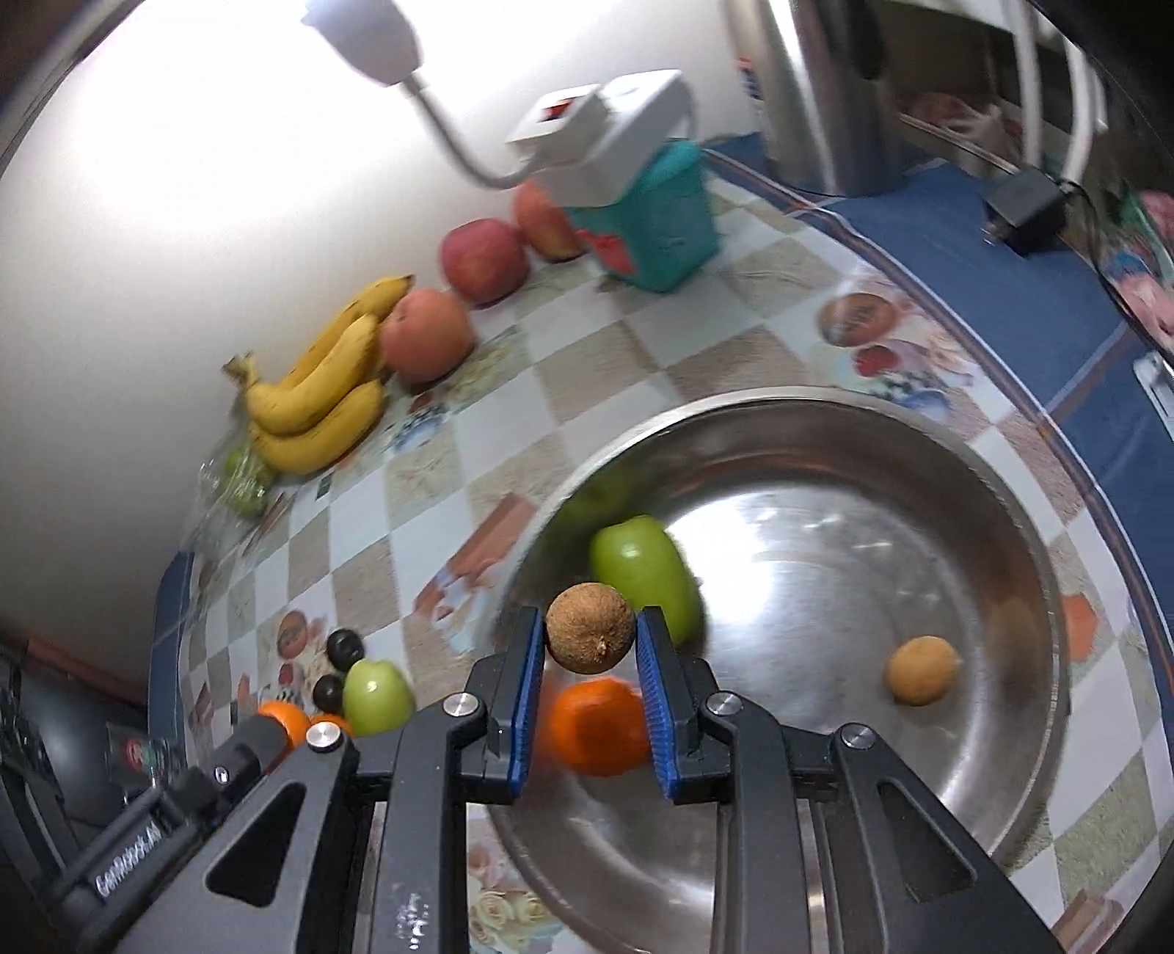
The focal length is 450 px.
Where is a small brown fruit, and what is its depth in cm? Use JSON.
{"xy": [591, 637], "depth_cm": 11.2}
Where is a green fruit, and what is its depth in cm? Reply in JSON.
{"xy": [646, 573], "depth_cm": 16.1}
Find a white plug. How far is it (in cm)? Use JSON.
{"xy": [565, 128], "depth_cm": 15.2}
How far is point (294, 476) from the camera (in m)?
0.386
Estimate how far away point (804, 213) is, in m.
0.246
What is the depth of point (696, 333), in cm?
23.8
